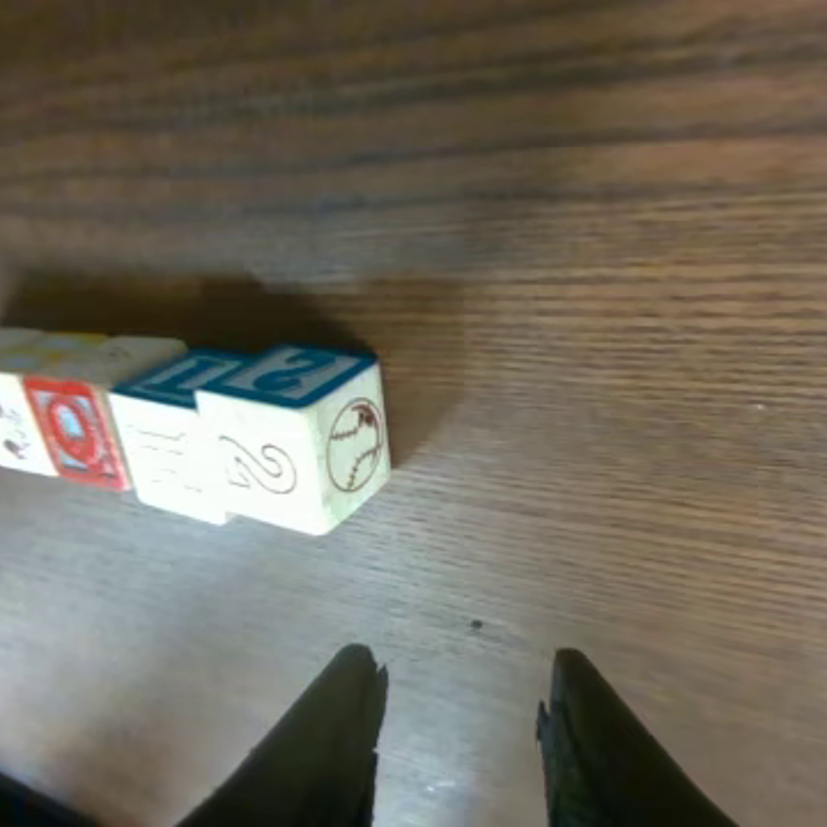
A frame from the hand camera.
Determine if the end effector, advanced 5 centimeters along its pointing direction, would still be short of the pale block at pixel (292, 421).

Yes.

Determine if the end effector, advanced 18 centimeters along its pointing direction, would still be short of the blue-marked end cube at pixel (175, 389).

No.

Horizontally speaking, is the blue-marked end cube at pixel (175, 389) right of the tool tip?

No.

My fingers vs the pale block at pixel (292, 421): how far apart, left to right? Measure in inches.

1.3 inches to the left.

